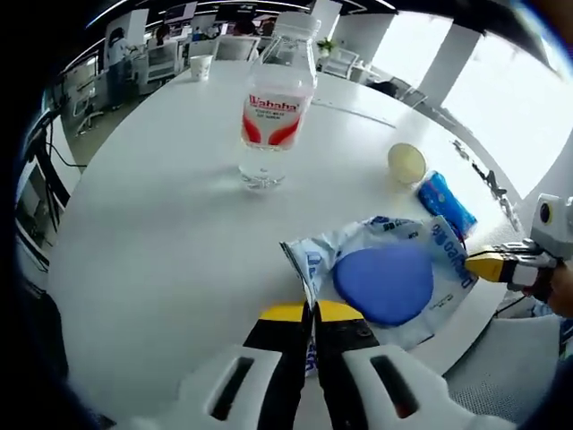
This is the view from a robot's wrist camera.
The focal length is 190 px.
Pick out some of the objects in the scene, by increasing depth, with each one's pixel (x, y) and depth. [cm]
clear plastic water bottle: [282, 81]; 10.5 cm
blue oval object: [390, 284]; 15.1 cm
paper cup: [406, 163]; 27.4 cm
blue snack packet: [434, 193]; 28.6 cm
white office chair: [413, 97]; 158.6 cm
white office chair: [404, 88]; 179.1 cm
white office chair: [340, 63]; 220.7 cm

